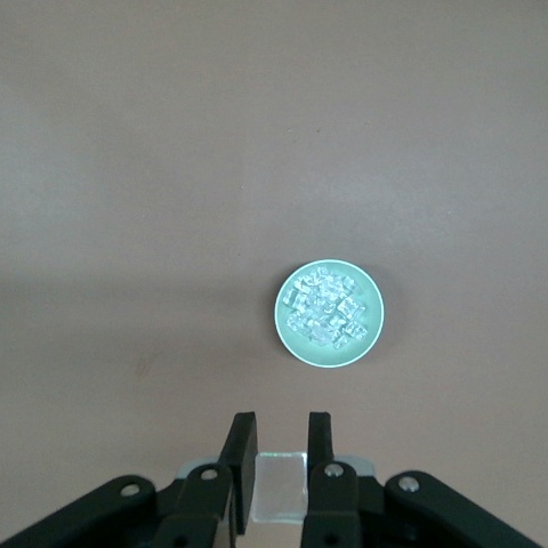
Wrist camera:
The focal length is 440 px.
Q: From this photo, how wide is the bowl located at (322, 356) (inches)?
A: 5.5 inches or so.
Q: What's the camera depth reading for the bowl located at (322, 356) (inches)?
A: Its depth is about 22.6 inches.
